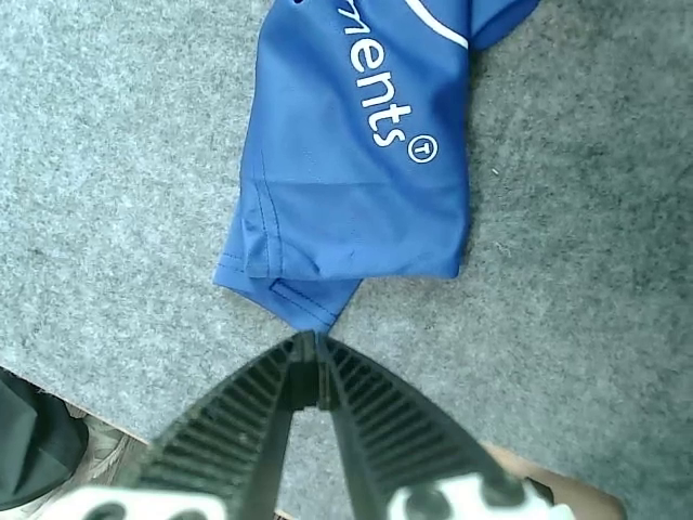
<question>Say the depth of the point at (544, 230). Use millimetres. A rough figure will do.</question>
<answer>around 238 millimetres</answer>
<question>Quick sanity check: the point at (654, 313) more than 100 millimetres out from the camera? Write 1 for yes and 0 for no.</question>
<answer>1</answer>
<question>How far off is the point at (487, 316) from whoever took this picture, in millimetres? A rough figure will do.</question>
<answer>around 247 millimetres</answer>
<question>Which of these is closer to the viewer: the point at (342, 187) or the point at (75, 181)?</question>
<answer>the point at (342, 187)</answer>
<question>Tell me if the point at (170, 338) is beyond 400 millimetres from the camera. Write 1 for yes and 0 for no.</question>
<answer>0</answer>
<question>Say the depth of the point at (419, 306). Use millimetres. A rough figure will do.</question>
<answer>around 253 millimetres</answer>
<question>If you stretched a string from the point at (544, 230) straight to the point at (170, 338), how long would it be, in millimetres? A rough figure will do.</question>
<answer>around 210 millimetres</answer>
